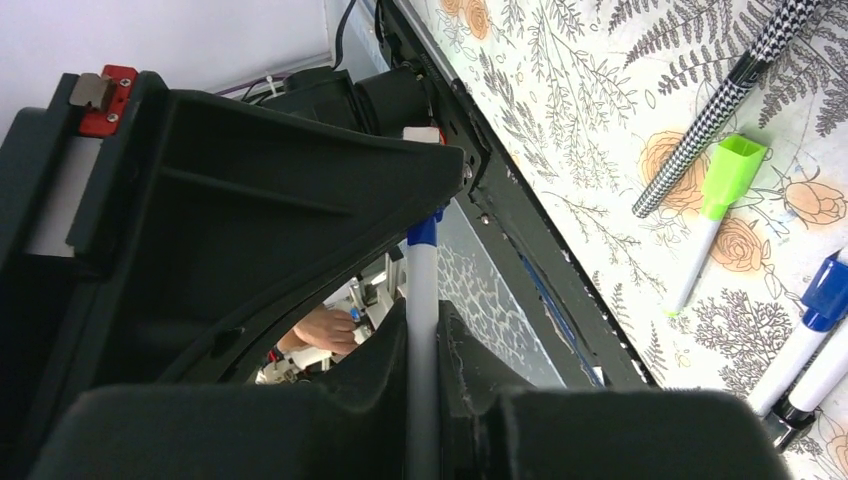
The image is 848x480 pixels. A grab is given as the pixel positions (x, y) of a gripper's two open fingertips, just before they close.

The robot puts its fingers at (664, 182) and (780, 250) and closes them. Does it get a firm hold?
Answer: No

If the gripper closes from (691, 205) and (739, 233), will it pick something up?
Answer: Yes

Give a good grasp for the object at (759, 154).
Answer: [[677, 225], [735, 262]]

